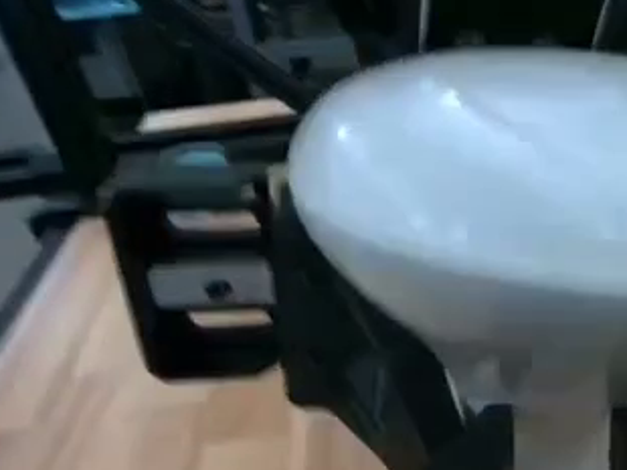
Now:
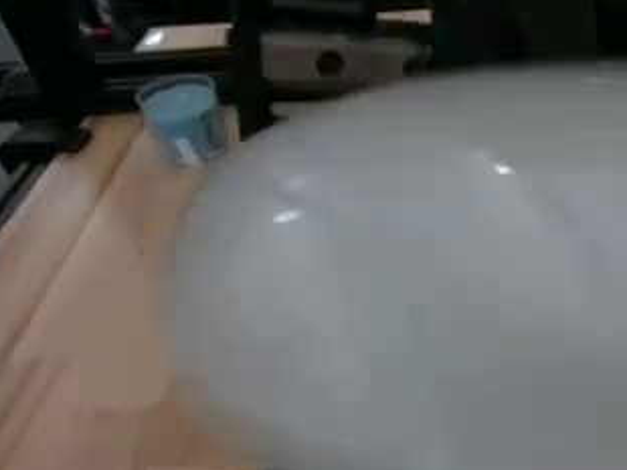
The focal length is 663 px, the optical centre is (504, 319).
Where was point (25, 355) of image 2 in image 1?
[84, 371]
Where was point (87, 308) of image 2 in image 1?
[132, 333]
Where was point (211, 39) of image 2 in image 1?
[208, 118]
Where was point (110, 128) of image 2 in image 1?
hidden
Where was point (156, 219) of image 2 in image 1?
hidden
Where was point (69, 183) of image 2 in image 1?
[98, 240]
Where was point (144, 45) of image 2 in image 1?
[146, 126]
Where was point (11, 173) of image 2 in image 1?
[40, 238]
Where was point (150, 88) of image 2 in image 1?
[167, 156]
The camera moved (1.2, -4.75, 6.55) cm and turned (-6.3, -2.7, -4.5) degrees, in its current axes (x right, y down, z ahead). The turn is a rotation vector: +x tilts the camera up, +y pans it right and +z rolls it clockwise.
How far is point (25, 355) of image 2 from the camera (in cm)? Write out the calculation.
In image 1: (84, 371)
Lens distortion: too large to triangulate
Estimated depth ≈ 31.9 cm
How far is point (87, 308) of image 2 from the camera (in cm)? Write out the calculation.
In image 1: (132, 333)
Lens distortion: small
Corrected for the turn = (132, 333) rotated by (6.3, 2.7, 4.5) degrees = (173, 233)
Parallax in x = 173 − 87 = 86 px
Pixels from centre = 173 − 504 = -331 px
Depth = (focal length × move right − pixels from centre × move ahead) ÷ parallax = (663 × 1.2 − (-331) × 6.55) ÷ 86 = (795.6 − (-2168.05)) ÷ 86 = 2963.65 ÷ 86 = 34.5 cm
